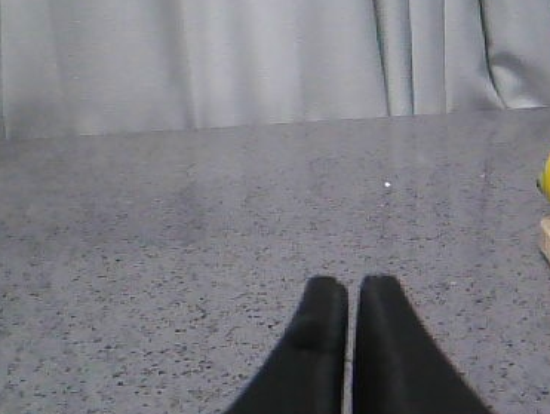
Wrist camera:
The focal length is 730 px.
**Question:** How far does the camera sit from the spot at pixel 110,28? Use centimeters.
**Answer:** 70.0

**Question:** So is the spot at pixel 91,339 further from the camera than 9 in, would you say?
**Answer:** yes

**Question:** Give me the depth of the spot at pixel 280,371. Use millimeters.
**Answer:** 86

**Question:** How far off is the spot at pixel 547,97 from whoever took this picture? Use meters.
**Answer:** 0.700

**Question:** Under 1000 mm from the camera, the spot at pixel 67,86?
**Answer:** yes

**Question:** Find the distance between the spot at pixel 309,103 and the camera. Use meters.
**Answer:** 0.718

